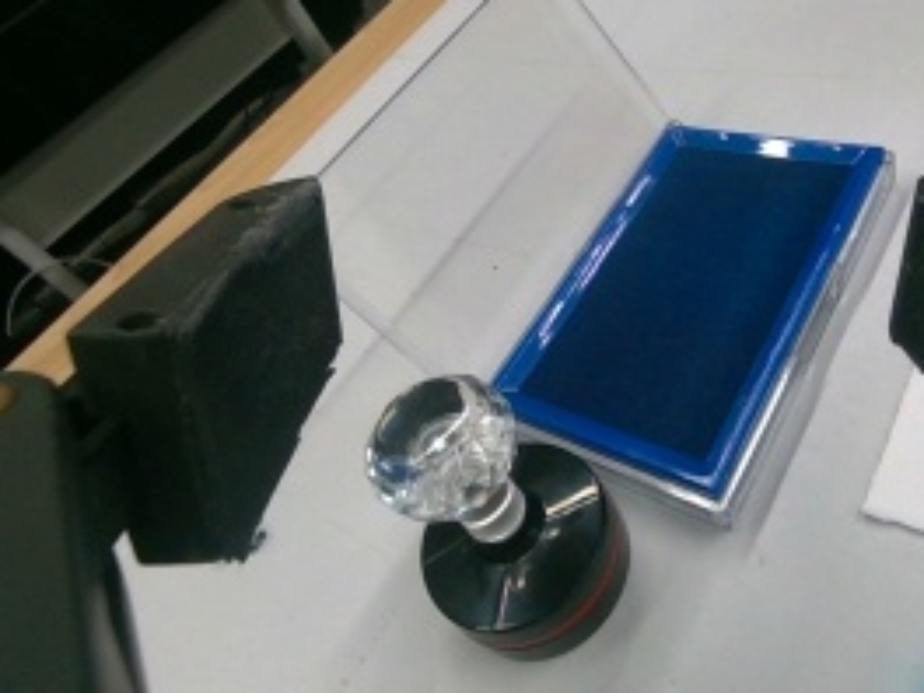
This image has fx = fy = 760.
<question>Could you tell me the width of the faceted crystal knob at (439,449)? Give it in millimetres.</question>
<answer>31 millimetres</answer>
